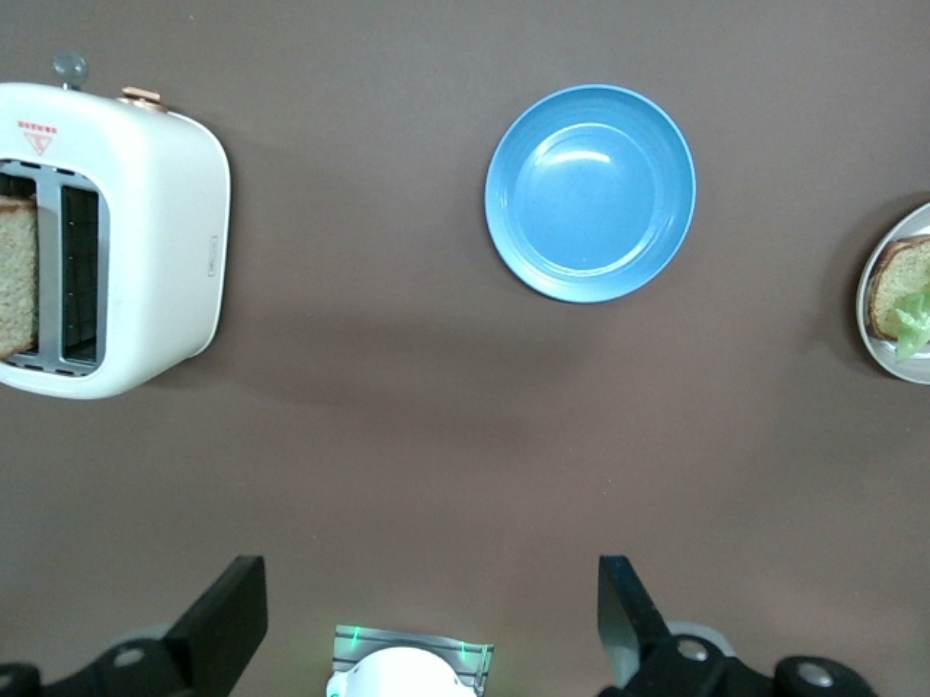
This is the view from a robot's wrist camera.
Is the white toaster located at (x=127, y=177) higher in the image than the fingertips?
Yes.

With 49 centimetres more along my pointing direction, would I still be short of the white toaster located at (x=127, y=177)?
no

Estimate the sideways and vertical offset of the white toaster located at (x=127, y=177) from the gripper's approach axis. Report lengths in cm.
It's 22.8 centimetres to the left and 16.5 centimetres up in the gripper's frame.

